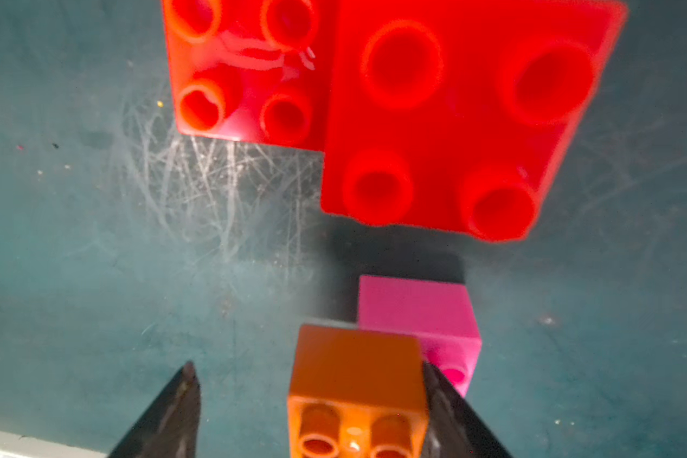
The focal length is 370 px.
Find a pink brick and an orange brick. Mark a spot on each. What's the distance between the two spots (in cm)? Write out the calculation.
Pink brick: pixel (426, 310), depth: about 9.9 cm
Orange brick: pixel (357, 400), depth: about 8.1 cm
Difference across the image: about 2.5 cm
Depth difference = 9.9 - 8.1 = 1.8 cm
Distance = sqrt(difference across the image^2 + depth difference^2) = sqrt(2.5^2 + 1.8^2) = 3.1 cm
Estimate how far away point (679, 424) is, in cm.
12.2
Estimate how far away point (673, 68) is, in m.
0.074
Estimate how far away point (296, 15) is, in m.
0.061
